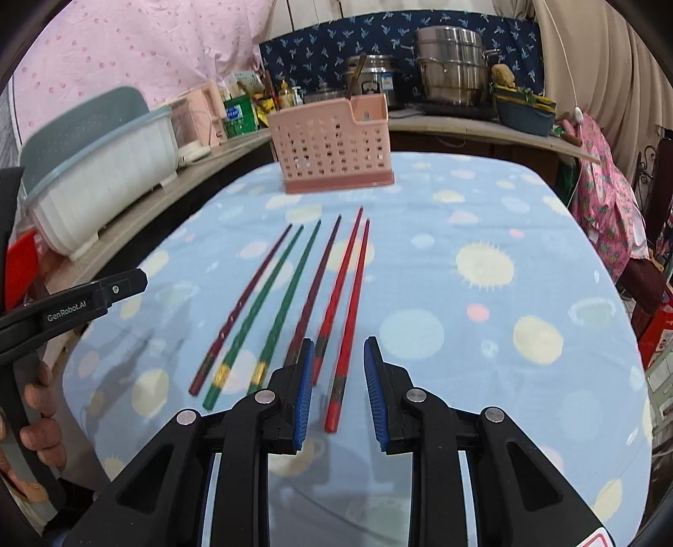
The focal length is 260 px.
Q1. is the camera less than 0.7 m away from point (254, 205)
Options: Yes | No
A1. Yes

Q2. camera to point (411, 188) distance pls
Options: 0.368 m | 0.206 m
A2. 0.368 m

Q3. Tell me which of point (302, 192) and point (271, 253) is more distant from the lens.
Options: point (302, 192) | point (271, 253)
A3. point (302, 192)

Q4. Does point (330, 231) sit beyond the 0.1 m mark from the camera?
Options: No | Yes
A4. Yes

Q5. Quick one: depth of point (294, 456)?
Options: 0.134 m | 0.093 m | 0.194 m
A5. 0.134 m

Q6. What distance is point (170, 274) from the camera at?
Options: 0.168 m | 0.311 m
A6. 0.311 m

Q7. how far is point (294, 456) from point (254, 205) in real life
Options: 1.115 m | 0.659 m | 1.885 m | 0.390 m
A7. 0.390 m

